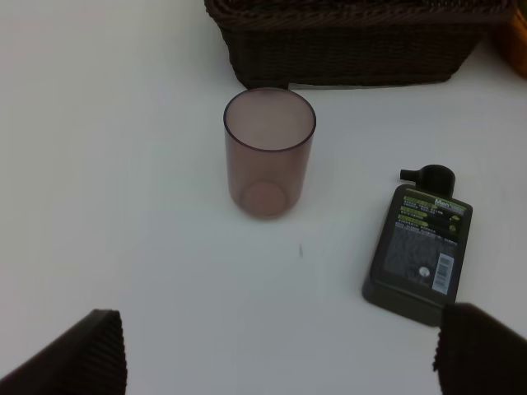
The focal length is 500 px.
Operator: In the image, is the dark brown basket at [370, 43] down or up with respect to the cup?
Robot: Up.
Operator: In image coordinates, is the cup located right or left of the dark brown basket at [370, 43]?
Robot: Left.
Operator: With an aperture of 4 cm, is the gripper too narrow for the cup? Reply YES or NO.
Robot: YES.
